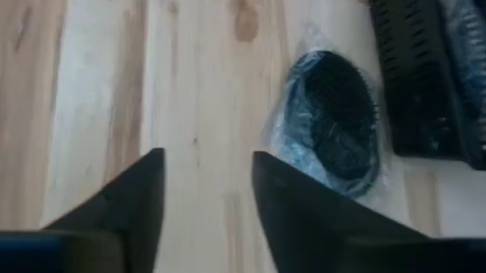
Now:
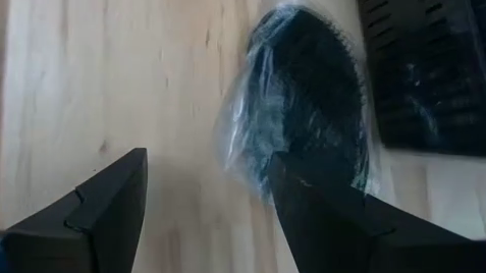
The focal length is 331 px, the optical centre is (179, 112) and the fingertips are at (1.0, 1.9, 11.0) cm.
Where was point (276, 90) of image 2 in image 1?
[306, 108]
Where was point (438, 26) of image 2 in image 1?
[424, 67]
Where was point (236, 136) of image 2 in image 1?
[278, 136]
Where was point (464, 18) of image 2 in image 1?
[440, 62]
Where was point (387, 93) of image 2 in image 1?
[396, 112]
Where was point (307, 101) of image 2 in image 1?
[329, 116]
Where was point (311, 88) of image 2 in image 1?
[332, 107]
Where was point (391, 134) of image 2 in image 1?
[400, 144]
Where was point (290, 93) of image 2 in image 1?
[316, 111]
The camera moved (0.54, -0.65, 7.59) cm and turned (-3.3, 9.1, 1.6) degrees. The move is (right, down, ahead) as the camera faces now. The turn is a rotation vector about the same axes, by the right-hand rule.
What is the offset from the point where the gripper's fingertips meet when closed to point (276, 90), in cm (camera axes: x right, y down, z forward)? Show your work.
Same point in image 1: (306, 108)
Lens distortion: small
Without the rotation = (306, 108) rotated by (3.3, -9.1, -1.6) degrees = (249, 87)
Parallax in x = 249 - 276 = -27 px
Pixels from centre = 249 - 179 = 70 px
Depth = (focal length · move right - pixels from centre · move ahead) / parallax = (331 · 0.54 - 70 · 7.59) / (-27) = (178.74 - 531.3) / (-27) = -352.56 / (-27) = 13.1 cm
Right of the camera = (x - centre x) · depth / focal length = (276 - 179) · 13.1 / 331 = 3.8 cm
Down from the camera = (y - centre y) · depth / focal length = (90 - 112) · 13.1 / 331 = -0.9 cm
Offset = (right, down, depth) - fingertips = (3.8, -0.9, 13.1) - (1.0, 1.9, 11.0) = (2.8, -2.8, 2.1) cm
Is that point where the fingertips would close? no
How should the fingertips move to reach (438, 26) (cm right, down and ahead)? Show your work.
Same point in image 1: (424, 67)
Lens distortion: small
Without the rotation = (424, 67) rotated by (3.3, -9.1, -1.6) degrees = (351, 47)
Parallax in x = 351 - 438 = -87 px
Pixels from centre = 351 - 179 = 172 px
Depth = (focal length · move right - pixels from centre · move ahead) / parallax = (331 · 0.54 - 172 · 7.59) / (-87) = (178.74 - 1305.48) / (-87) = -1126.74 / (-87) = 13.0 cm
Right of the camera = (x - centre x) · depth / focal length = (438 - 179) · 13.0 / 331 = 10.2 cm
Down from the camera = (y - centre y) · depth / focal length = (26 - 112) · 13.0 / 331 = -3.4 cm
Offset = (right, down, depth) - fingertips = (10.2, -3.4, 13.0) - (1.0, 1.9, 11.0) = (9.2, -5.3, 2.0) cm
Is that point where the fingertips would close? no
